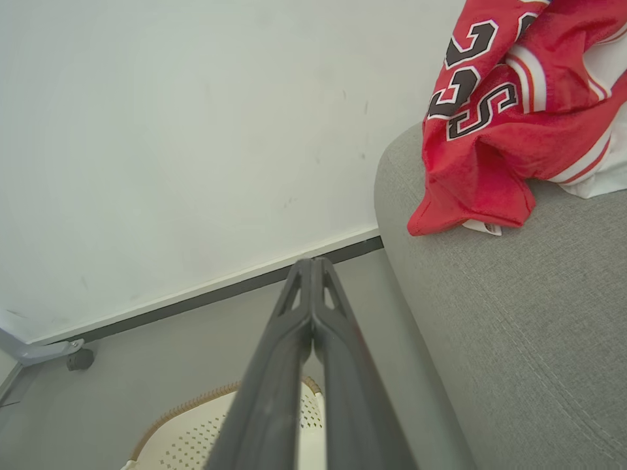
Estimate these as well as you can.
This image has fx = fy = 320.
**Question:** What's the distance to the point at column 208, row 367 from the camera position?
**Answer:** The point at column 208, row 367 sits about 0.702 metres away.

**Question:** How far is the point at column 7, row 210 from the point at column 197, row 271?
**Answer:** That's roughly 0.428 metres.

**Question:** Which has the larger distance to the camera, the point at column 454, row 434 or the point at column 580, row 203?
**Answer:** The point at column 454, row 434.

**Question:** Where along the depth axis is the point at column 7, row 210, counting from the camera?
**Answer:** Around 0.693 metres.

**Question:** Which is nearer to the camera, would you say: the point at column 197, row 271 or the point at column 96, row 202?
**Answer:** Pretty sure it's the point at column 96, row 202.

